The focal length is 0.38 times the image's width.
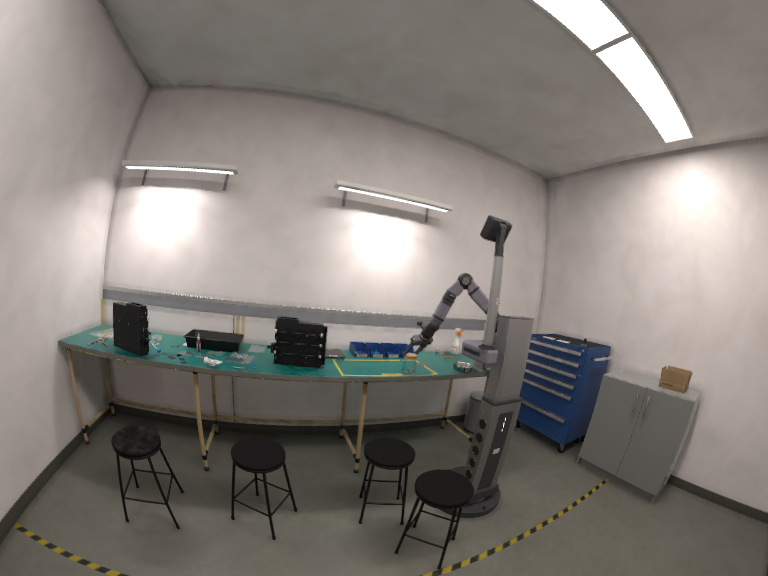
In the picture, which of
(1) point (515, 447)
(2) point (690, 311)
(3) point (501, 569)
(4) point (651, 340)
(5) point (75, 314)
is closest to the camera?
(3) point (501, 569)

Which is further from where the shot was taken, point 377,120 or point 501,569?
point 377,120

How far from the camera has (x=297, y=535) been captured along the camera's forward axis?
1.036m

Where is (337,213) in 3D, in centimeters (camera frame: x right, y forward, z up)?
(-34.5, 208.8, 55.2)

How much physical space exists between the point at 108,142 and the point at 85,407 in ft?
6.098

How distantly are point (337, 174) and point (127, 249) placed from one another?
1.725 m

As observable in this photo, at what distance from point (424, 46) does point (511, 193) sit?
1.806 metres

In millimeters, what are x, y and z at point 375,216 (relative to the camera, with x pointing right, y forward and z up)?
(-65, 2190, 550)

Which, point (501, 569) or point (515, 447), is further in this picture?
point (515, 447)

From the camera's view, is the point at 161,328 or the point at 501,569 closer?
the point at 501,569

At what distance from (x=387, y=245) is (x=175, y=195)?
1.681 meters

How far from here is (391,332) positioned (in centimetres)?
229.8

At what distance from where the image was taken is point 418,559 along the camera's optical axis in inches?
37.77

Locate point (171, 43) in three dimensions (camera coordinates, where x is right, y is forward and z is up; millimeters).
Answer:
(-1380, 1031, 1588)

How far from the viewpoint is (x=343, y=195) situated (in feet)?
6.853

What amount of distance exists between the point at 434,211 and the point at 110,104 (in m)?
2.692

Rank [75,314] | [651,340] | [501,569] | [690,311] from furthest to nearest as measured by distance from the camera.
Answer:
[651,340] > [690,311] > [75,314] > [501,569]

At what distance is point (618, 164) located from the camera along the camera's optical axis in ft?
6.377

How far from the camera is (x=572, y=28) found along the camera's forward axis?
0.799 meters

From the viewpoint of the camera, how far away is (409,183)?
2.270 meters

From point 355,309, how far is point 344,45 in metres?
1.845

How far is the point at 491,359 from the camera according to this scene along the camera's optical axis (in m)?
1.325

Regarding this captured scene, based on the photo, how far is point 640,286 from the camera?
70.00 inches
